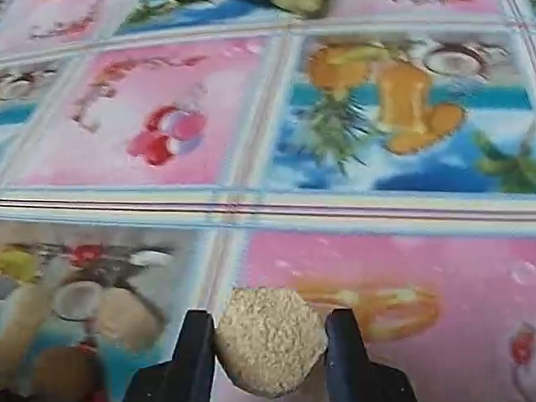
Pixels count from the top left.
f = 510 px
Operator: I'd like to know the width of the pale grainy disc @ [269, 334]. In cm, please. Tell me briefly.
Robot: The real width of the pale grainy disc @ [269, 334] is roughly 2.5 centimetres.
